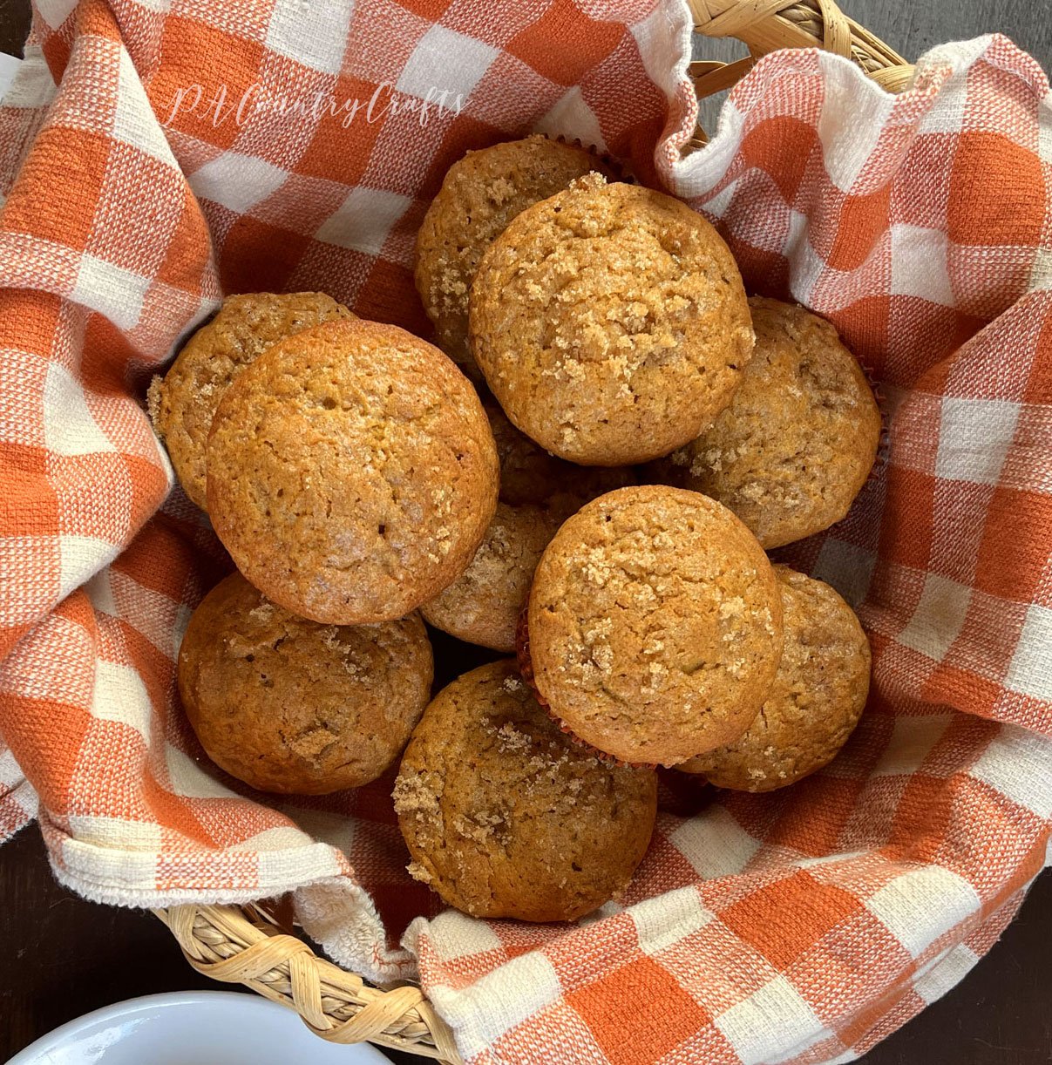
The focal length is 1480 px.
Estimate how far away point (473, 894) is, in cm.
39.3
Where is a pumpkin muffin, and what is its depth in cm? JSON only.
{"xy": [350, 473], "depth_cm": 34.1}
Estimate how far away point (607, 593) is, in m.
0.350
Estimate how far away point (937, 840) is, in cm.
36.8
